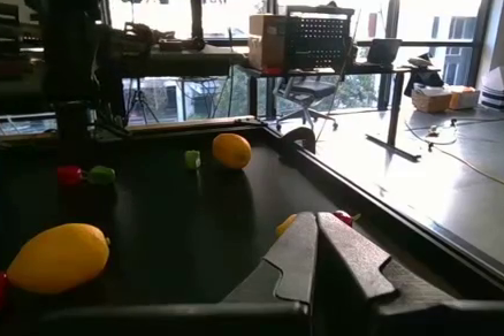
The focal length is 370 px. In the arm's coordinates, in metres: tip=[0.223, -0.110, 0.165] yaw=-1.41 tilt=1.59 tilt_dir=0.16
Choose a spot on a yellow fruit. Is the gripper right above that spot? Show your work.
Yellow fruit: pixel (60, 260)
Going straight down, the gripper lands: below the image
Error right in the image ≈ -0.195 m
Error up in the image ≈ 0.171 m
Image right, in the arm's axes = (cos(yaw), sin(yaw)) = (cos(-1.41), sin(-1.41)) = (0.160, -0.987)
Image up, in the arm's axes = (-sin(yaw), cos(yaw)) = (0.987, 0.160)
Move = error right × image right + error up × image up = -0.195 × (0.160, -0.987) + 0.171 × (0.987, 0.160) = (0.138, 0.220) m
New position = tip + move = (0.223, -0.110) + (0.138, 0.220) = (0.361, 0.110) m
Length of the move = √(0.138² + 0.220²) = 0.260 m
Lined up (within 0.02 m)? 0.260 ≥ 0.02, so no
